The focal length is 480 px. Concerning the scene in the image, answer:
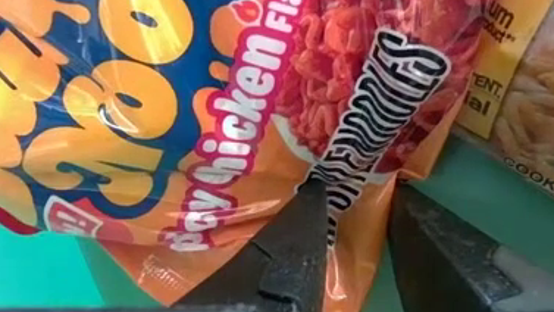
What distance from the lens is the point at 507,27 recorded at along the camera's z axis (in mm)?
69

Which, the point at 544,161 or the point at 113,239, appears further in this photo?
the point at 113,239

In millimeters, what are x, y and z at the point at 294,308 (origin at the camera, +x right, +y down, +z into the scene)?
(2, 19, 60)

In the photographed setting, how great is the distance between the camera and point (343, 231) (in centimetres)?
9.9

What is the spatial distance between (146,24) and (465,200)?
0.229 ft

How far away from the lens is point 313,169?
0.094 metres

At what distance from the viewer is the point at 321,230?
0.083m

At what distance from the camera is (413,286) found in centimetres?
8.6

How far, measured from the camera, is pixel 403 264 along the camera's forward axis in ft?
0.299

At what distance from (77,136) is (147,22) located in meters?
0.023

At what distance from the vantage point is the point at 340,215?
98 millimetres

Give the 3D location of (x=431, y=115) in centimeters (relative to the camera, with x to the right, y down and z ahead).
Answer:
(2.8, -0.7, 8.3)

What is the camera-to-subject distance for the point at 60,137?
0.087 metres

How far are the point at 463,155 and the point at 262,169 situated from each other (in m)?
0.041

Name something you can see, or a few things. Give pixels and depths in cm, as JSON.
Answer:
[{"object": "red-orange packet", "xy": [356, 181], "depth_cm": 9.3}]

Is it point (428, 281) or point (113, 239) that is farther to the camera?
point (113, 239)
